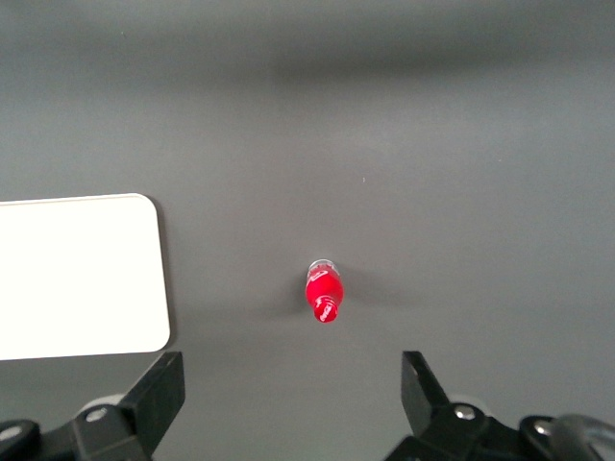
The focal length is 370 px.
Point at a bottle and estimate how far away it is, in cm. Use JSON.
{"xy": [326, 296], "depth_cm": 46.3}
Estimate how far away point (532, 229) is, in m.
0.590
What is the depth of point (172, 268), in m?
0.604
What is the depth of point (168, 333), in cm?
61.5
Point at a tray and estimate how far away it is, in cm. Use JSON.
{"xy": [77, 279], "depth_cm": 60.7}
